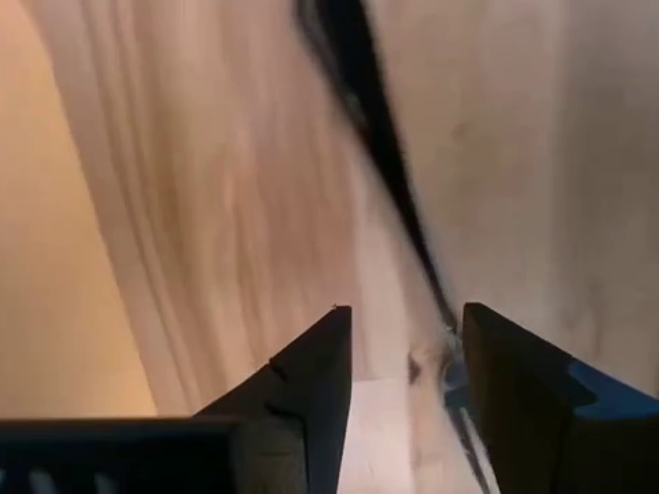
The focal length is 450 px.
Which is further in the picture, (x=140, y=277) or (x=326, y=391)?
(x=140, y=277)

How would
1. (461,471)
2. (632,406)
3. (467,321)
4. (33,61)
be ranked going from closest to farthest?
(632,406) → (467,321) → (33,61) → (461,471)

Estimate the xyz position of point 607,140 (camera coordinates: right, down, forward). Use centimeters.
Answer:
(8.1, -3.1, 12.3)

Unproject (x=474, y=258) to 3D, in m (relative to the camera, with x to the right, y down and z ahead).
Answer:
(0.046, 0.004, 0.138)

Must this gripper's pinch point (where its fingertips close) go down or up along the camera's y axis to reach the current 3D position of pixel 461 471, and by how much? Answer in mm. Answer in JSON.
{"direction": "down", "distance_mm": 69}

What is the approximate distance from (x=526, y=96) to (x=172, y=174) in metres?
0.103

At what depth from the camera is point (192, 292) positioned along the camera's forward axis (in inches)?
5.70

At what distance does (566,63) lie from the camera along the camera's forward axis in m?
0.117

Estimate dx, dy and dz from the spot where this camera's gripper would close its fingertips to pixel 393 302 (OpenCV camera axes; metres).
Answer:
(0.001, -0.001, 0.036)

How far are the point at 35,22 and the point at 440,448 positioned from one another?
0.601 feet

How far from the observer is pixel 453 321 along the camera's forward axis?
0.146 m

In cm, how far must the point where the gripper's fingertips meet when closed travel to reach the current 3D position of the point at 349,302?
3.9

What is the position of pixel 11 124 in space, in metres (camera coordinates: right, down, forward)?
(-0.085, -0.033, 0.127)

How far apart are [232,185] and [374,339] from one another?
0.067 meters

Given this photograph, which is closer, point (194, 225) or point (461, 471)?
point (194, 225)

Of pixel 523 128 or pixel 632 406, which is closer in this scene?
pixel 632 406

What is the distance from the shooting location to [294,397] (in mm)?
63

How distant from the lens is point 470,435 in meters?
0.164

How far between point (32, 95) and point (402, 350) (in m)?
0.131

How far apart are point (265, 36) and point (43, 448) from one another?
0.107 meters

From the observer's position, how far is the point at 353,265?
14.0cm

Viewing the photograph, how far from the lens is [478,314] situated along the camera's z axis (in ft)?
0.311

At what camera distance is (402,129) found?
0.125 metres

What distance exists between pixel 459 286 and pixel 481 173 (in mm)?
37

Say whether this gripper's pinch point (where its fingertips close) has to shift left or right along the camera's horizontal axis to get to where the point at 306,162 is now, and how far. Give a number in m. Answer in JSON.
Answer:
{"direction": "left", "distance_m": 0.026}

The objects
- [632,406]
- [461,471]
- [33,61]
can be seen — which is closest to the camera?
[632,406]

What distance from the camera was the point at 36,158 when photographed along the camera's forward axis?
13.0 centimetres
